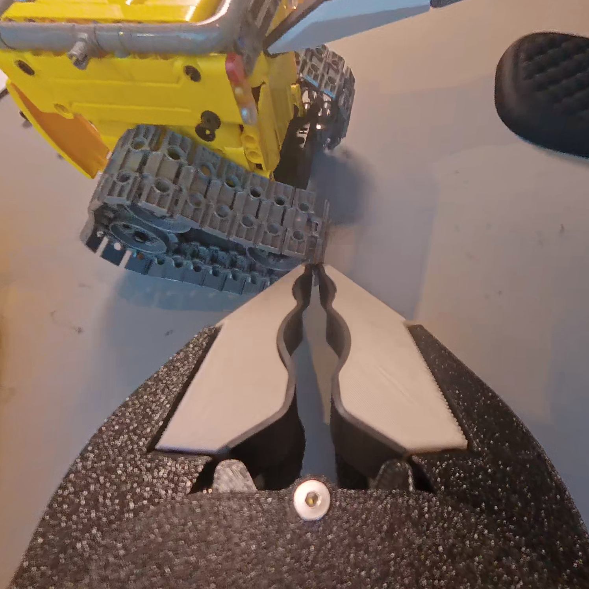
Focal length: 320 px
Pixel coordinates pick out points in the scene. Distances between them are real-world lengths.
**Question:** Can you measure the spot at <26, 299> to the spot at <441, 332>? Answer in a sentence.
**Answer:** The distance from the spot at <26, 299> to the spot at <441, 332> is 25.0cm.

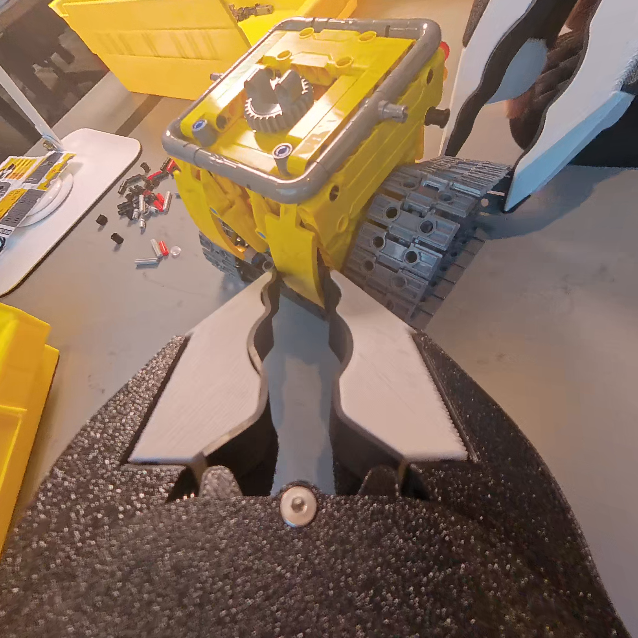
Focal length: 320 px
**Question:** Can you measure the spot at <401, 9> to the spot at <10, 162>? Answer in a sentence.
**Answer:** The distance from the spot at <401, 9> to the spot at <10, 162> is 54.8cm.

